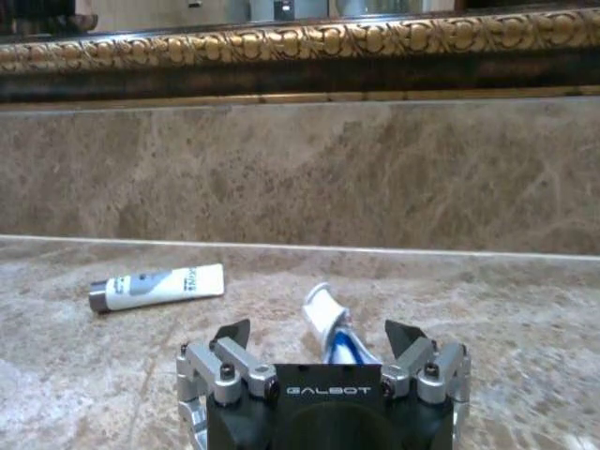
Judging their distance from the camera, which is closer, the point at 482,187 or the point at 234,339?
the point at 234,339

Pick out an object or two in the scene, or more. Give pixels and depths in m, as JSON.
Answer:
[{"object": "white-and-blue toothpaste tube", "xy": [334, 329], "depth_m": 0.224}, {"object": "countertop", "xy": [468, 318], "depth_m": 0.254}]

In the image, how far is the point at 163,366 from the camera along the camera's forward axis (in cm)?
22.7

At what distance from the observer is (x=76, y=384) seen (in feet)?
0.710

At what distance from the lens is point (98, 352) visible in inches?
9.44

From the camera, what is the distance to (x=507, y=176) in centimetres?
30.7

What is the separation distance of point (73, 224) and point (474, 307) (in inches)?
18.47

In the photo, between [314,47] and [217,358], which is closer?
[217,358]

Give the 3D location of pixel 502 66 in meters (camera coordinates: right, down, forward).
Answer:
(0.183, -0.113, 0.277)

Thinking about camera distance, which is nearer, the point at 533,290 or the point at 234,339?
the point at 234,339

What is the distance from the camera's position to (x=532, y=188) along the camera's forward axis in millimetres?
307

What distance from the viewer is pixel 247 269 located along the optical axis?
0.329m

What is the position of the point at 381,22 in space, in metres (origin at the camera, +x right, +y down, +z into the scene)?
(0.072, -0.142, 0.277)

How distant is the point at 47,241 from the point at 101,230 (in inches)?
3.09

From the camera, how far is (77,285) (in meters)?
0.316

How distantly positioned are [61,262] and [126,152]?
12.3 cm

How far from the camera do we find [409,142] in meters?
0.310

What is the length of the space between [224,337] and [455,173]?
266 mm
